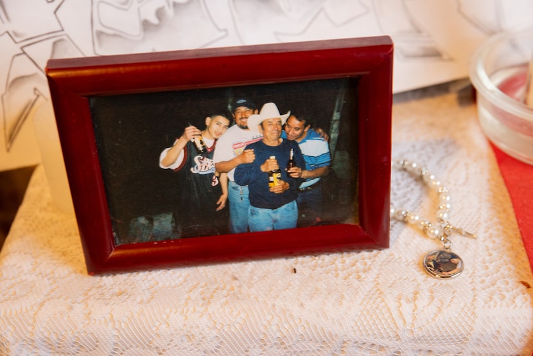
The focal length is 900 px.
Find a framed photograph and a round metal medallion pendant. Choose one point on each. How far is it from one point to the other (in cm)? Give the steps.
Framed photograph: pixel (226, 168), depth: about 51.8 cm
Round metal medallion pendant: pixel (442, 264), depth: about 53.6 cm
Difference in the image plane: about 14.0 cm
Depth difference = 53.6 - 51.8 = 1.8 cm
Straight-line distance = sqrt(difference in the image plane^2 + depth difference^2) = sqrt(14.0^2 + 1.8^2) = 14.1 cm
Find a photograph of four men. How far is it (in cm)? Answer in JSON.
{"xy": [228, 159], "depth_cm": 51.7}
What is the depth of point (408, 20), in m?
0.637
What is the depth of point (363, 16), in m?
0.627
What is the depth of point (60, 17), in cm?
58.1
